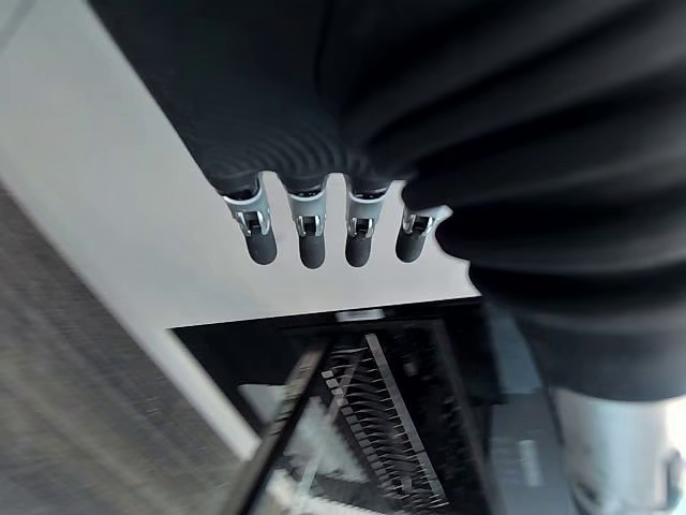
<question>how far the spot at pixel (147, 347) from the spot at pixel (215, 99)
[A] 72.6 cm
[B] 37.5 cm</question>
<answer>A</answer>
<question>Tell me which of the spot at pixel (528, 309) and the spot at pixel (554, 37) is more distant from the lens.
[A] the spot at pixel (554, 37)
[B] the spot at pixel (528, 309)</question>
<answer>B</answer>
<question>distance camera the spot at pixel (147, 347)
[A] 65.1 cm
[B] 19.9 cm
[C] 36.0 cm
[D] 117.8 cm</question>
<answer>A</answer>
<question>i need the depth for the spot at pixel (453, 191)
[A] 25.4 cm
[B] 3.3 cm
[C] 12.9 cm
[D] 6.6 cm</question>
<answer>D</answer>
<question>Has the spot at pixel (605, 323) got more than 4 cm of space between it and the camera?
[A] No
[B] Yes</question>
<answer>B</answer>
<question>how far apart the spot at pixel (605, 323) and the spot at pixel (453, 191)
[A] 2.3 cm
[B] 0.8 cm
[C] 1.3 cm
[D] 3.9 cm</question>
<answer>D</answer>
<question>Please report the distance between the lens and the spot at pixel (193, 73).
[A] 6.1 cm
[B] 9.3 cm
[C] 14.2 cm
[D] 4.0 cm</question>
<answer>A</answer>
